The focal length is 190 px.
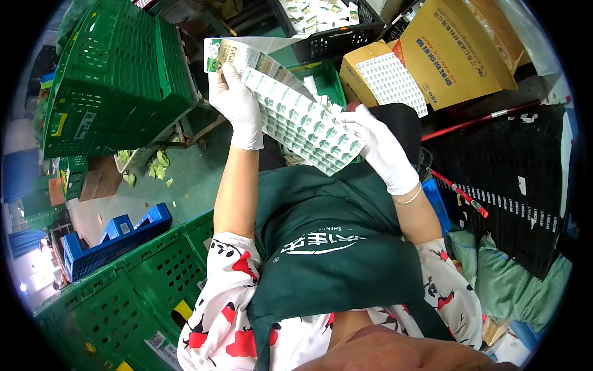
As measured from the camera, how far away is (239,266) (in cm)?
26.9

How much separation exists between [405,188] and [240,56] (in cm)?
33.2

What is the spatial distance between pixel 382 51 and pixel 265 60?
0.65 m

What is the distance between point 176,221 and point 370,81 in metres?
1.59

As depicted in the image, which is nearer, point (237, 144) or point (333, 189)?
point (237, 144)

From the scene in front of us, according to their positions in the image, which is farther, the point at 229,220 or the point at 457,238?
the point at 457,238

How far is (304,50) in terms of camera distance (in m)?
0.64

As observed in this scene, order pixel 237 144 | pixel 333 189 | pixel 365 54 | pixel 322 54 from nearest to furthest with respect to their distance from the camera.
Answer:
1. pixel 237 144
2. pixel 333 189
3. pixel 365 54
4. pixel 322 54

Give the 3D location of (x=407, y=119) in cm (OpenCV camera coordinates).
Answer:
(28.6, -16.2, 39.6)

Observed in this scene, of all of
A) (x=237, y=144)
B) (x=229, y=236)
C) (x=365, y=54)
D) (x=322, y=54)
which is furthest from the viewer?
(x=322, y=54)

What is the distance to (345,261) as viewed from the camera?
240 mm

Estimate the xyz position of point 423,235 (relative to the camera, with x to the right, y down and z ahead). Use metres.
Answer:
(0.243, 0.095, 0.285)

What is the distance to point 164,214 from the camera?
4.111ft

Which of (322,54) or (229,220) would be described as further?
(322,54)

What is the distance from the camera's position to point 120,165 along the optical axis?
1064mm

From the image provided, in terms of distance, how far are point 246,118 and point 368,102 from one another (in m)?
0.68

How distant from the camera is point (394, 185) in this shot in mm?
282

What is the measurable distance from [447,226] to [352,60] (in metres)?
1.05

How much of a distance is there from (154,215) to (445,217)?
80.17 inches

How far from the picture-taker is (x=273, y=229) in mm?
522

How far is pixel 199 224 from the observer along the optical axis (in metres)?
0.48

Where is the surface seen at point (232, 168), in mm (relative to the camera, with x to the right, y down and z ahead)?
(-101, -26, 308)

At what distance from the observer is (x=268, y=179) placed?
0.57 meters
